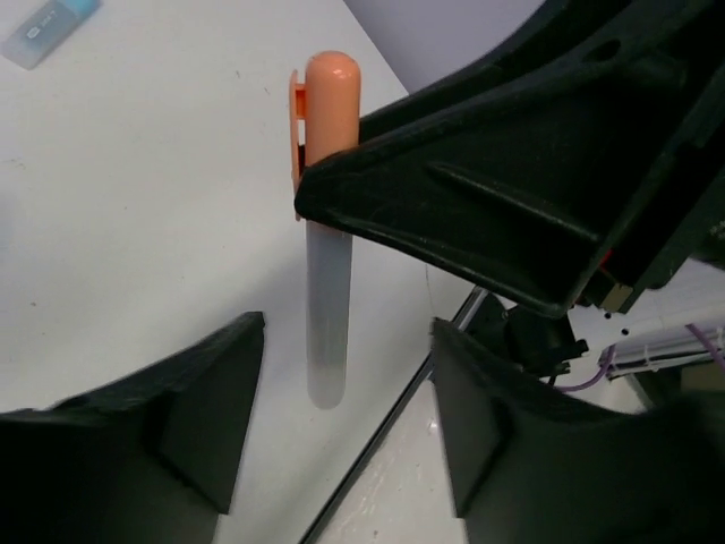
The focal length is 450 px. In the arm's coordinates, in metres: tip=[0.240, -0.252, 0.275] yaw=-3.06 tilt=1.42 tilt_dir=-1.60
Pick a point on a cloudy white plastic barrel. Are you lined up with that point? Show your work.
Cloudy white plastic barrel: at (329, 306)
Where the gripper would land if lowered vertically: (344, 325)
Gap right in the picture ≈ -0.011 m
Gap up in the picture ≈ 0.002 m
Picture right, in the arm's axes = (cos(yaw), sin(yaw)) = (cos(-3.06), sin(-3.06)) = (-0.997, -0.082)
Picture up, in the arm's axes = (-sin(yaw), cos(yaw)) = (0.082, -0.997)
Move = gap right × picture right + gap up × picture up = -0.011 × (-0.997, -0.082) + 0.002 × (0.082, -0.997) = (0.011, -0.001) m
New position = tip + move = (0.240, -0.252) + (0.011, -0.001) = (0.251, -0.253) m
Length of the move = √(0.011² + (-0.001)²) = 0.011 m
Lined up (within 0.02 m)? 0.011 < 0.02, so yes
